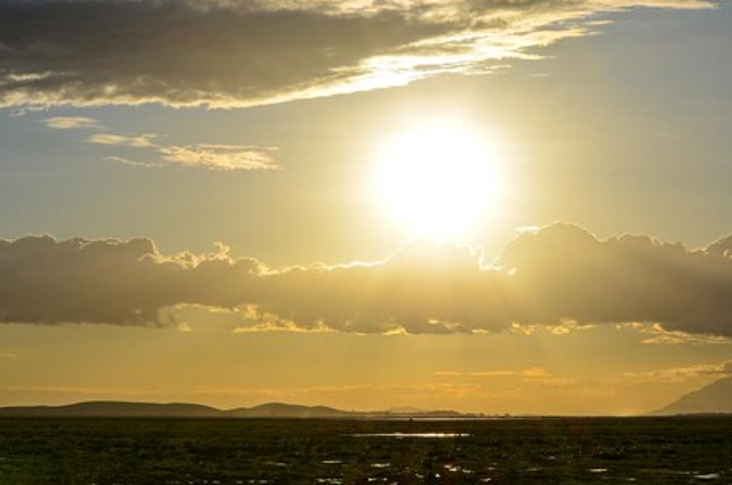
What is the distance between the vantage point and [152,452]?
7326 centimetres

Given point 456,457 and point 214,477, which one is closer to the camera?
point 214,477

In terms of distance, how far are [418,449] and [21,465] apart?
3001 centimetres

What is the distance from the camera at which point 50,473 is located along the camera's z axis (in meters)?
51.2

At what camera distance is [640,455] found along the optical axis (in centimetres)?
6960

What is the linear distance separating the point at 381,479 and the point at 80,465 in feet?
60.0

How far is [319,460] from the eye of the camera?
209ft

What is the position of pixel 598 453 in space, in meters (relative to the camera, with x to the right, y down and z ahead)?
(14.14, 12.85, 71.33)

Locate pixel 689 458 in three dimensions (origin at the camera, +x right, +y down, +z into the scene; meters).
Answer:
(17.97, 12.01, 65.36)

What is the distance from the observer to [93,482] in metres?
44.2

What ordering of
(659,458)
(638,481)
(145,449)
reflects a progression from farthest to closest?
(145,449) > (659,458) > (638,481)

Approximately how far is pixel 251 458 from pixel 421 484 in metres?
23.1

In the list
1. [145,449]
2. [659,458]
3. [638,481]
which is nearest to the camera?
[638,481]

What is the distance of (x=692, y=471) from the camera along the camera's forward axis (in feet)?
177

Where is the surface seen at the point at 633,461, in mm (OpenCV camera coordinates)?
(14268, 11697, 62607)

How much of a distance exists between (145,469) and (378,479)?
1257 cm

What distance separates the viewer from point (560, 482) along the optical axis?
45874 mm

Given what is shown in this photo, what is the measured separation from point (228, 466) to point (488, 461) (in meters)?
14.5

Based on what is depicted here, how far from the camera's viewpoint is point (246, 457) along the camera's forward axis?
6776cm

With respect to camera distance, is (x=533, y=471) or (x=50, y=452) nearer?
(x=533, y=471)

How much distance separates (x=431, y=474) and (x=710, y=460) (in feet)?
67.5

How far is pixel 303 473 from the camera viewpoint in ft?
171
